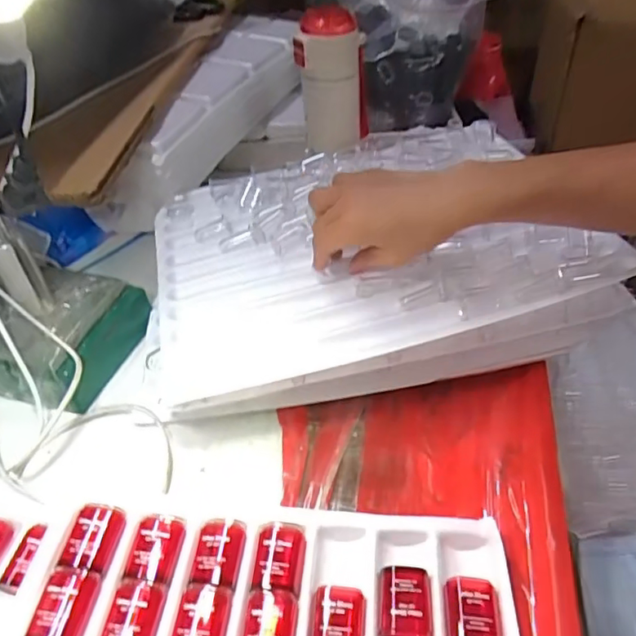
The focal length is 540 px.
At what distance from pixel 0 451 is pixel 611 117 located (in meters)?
1.398

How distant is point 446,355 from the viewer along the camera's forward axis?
1.384 ft

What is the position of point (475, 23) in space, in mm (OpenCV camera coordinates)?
(207, -386, 720)

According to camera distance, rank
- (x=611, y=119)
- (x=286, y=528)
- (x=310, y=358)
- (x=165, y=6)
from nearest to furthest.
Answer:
(x=286, y=528) → (x=310, y=358) → (x=165, y=6) → (x=611, y=119)

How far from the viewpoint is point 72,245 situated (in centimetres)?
60.3

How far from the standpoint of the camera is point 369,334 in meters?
0.417

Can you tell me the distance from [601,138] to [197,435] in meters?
1.317

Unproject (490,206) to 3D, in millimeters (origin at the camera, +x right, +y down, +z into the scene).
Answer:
(125, -81, 391)

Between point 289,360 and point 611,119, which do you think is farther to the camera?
point 611,119

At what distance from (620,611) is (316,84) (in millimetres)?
569

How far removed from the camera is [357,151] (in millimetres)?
619

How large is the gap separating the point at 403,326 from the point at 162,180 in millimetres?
321

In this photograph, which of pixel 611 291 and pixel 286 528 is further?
pixel 611 291

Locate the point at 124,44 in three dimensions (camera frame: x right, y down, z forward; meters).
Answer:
(-0.271, -0.384, 0.792)

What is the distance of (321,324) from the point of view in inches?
17.11

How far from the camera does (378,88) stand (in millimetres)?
718

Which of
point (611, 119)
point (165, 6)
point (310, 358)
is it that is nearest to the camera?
point (310, 358)

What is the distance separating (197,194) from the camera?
0.597 m

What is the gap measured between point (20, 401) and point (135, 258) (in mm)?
217

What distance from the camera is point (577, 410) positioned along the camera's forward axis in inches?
27.02

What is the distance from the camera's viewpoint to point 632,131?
132.2 cm

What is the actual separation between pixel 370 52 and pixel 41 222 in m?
0.450

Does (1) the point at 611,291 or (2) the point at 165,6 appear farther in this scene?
(2) the point at 165,6
